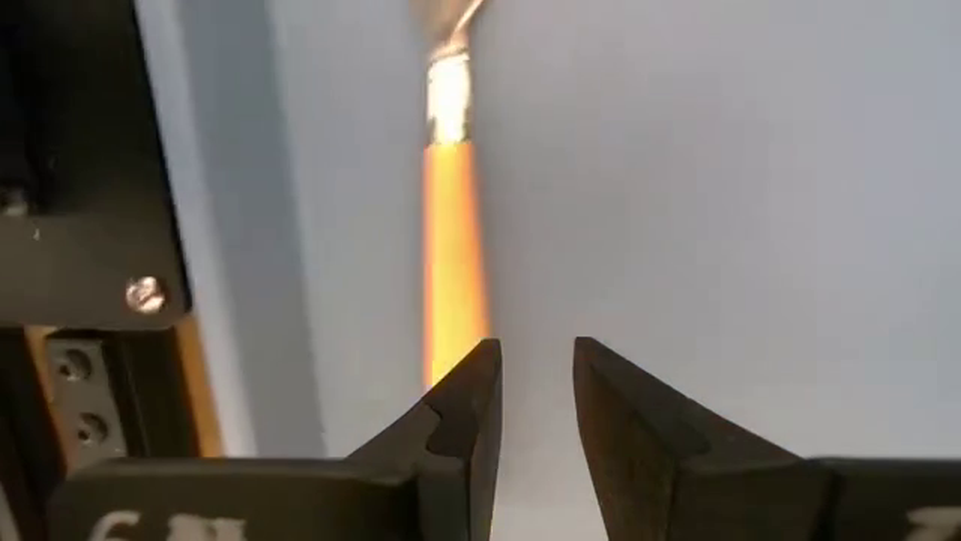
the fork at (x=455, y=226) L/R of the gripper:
left
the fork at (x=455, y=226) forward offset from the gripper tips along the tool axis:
22 millimeters
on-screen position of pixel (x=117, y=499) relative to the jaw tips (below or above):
below
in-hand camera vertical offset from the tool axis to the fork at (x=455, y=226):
up 25 millimeters
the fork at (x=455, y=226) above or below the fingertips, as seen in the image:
above
